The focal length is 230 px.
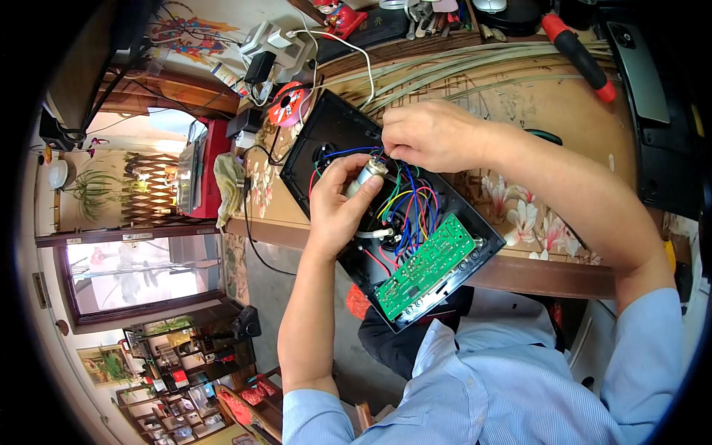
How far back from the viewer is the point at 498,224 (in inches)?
10.17

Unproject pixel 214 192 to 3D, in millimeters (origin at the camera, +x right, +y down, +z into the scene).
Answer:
(-454, -101, 553)

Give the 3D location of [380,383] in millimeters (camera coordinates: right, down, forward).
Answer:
(64, 946, 1148)

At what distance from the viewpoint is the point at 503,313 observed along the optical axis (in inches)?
14.60

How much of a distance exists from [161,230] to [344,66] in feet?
6.59

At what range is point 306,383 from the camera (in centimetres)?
25.8

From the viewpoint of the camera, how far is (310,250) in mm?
282

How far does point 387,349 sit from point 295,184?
1.624 feet

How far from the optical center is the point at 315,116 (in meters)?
0.36

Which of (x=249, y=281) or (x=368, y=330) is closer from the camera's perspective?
(x=368, y=330)

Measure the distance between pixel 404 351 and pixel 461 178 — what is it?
466 mm

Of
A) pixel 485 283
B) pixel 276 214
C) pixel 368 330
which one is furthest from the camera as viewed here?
pixel 368 330

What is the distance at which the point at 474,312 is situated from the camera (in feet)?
1.39

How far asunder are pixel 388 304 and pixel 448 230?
128 mm

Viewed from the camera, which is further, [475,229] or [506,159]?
[475,229]

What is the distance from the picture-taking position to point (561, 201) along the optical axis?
15.2 centimetres

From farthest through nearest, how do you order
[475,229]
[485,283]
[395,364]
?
[395,364] → [485,283] → [475,229]

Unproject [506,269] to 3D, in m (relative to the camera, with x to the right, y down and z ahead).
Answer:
(0.178, 0.055, 0.256)

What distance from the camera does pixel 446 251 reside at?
0.23 m

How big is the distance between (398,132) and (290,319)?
271mm

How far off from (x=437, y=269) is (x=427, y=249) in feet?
0.09

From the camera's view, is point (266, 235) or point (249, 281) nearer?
point (266, 235)

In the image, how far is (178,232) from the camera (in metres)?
1.29
